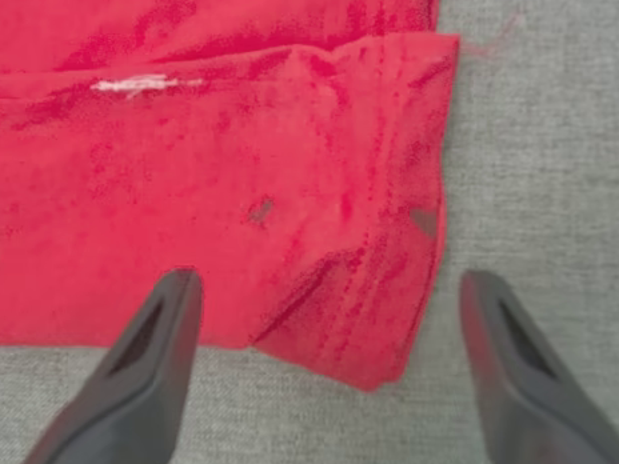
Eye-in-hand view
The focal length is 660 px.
<question>Depth reading at the point at [266, 14]? Answer in m. Leave out the unit.</question>
<answer>0.17</answer>
<question>Give me the range from the camera to the point at [59, 315]. Answer in m. Leave out the unit.</question>
<answer>0.17</answer>
<question>Depth reading at the point at [467, 66]? Answer in m. Leave out the unit.</question>
<answer>0.17</answer>
<question>Quick one: depth of the point at [600, 304]? Answer in m. Leave out the unit.</question>
<answer>0.16</answer>
